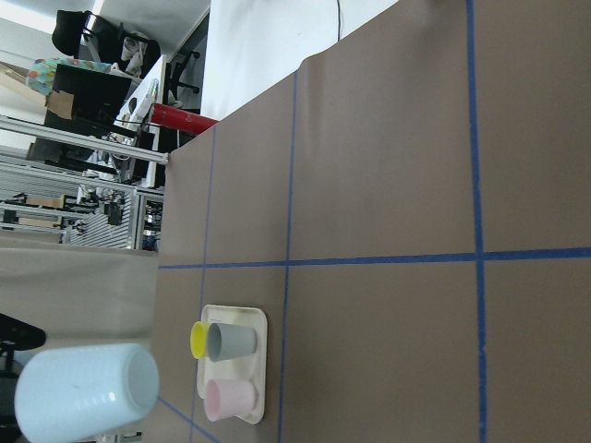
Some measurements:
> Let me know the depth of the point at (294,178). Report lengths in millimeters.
836 millimeters.
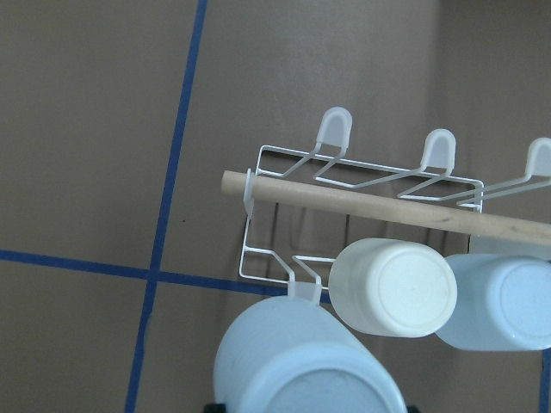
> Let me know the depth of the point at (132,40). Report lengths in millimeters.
416 millimeters.
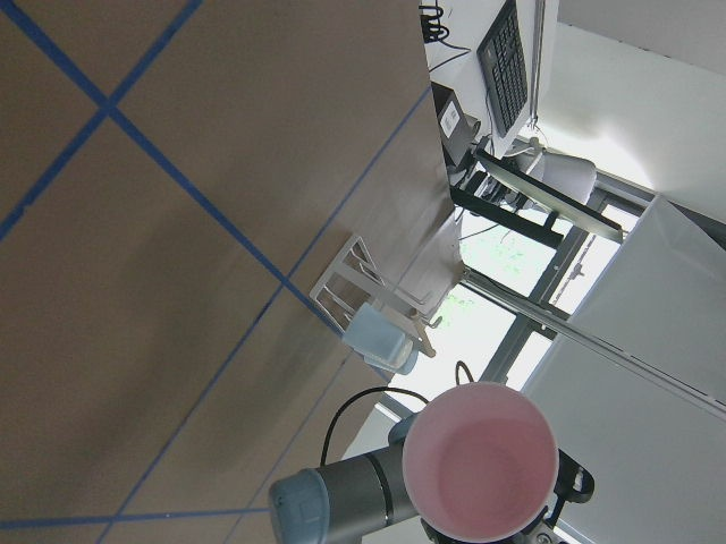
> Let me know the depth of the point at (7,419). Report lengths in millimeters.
501 millimeters.
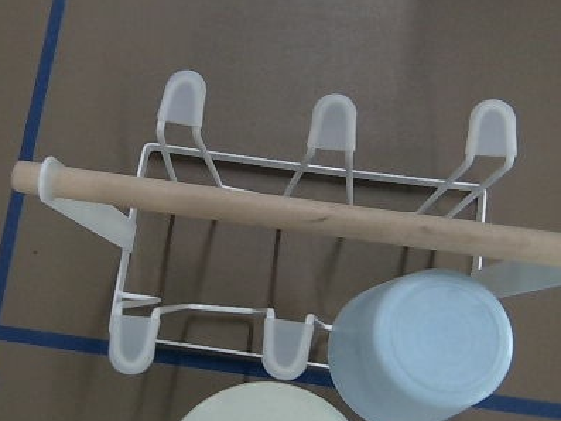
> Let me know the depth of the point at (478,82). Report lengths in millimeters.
461 millimeters.
